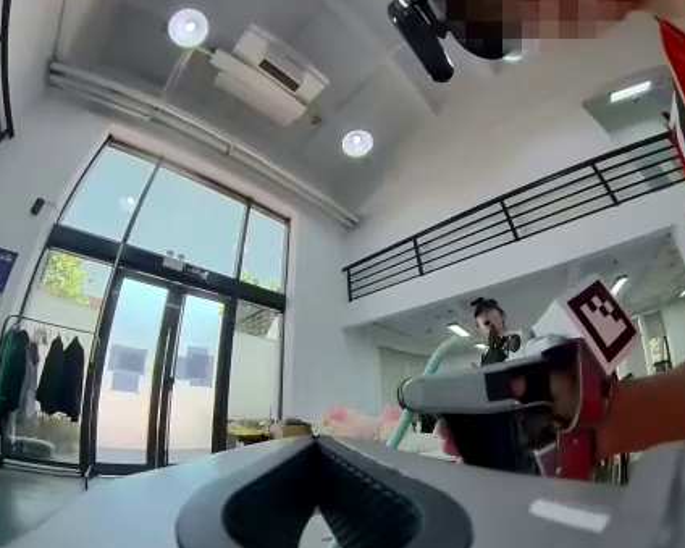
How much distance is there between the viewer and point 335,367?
4.055 meters

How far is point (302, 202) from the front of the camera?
4.907 meters

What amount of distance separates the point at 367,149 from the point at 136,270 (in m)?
3.882

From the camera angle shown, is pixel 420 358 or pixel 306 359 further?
pixel 420 358

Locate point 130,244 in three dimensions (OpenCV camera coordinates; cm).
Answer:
(-261.3, -47.6, 244.2)

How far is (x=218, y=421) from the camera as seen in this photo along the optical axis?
247.6 centimetres

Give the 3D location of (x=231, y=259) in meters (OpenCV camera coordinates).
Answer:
(-1.721, -0.267, 3.623)

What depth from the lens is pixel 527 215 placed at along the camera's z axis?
318.8 centimetres

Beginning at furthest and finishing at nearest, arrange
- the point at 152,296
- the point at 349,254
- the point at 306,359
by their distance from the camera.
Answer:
the point at 349,254, the point at 306,359, the point at 152,296

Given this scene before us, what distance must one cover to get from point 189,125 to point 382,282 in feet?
13.405

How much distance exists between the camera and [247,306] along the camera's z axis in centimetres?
350.2

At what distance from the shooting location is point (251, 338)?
10.931 ft

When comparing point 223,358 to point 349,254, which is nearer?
point 223,358

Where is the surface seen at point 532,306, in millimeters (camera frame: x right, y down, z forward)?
(3712, 488, 4158)

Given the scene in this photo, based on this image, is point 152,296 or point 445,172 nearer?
point 152,296

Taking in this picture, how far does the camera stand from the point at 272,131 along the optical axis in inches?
179.59

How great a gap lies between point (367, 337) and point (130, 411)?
434.6 centimetres

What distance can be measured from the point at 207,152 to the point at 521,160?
4927 millimetres

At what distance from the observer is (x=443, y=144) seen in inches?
176.28

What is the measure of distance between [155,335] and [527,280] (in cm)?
492.9

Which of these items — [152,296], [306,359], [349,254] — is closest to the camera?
[152,296]

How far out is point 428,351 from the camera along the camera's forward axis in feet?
21.658

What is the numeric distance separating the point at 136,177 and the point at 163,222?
85.4cm
